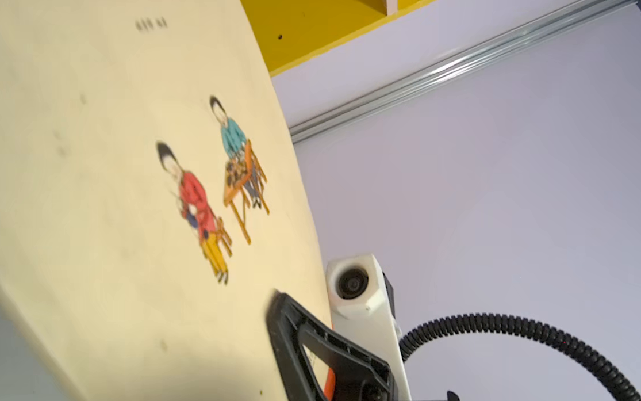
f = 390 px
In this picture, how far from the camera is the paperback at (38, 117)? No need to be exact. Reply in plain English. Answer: The paperback at (38, 117) has a depth from the camera of 55 millimetres.
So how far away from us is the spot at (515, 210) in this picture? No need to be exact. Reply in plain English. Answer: Relative to the camera, the spot at (515, 210) sits at a depth of 776 millimetres.
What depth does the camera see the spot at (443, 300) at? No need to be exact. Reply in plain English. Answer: The depth of the spot at (443, 300) is 753 millimetres.
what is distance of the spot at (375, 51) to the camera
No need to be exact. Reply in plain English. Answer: Relative to the camera, the spot at (375, 51) sits at a depth of 824 millimetres.
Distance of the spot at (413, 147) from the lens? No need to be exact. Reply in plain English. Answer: The spot at (413, 147) is at a depth of 866 millimetres.
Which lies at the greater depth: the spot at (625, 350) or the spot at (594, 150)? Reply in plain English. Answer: Of the two, the spot at (625, 350) and the spot at (594, 150), the farther is the spot at (594, 150).
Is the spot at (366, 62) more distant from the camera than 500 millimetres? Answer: yes
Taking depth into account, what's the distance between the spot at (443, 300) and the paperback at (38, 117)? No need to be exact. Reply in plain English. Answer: The vector from the spot at (443, 300) to the paperback at (38, 117) has a length of 775 millimetres.
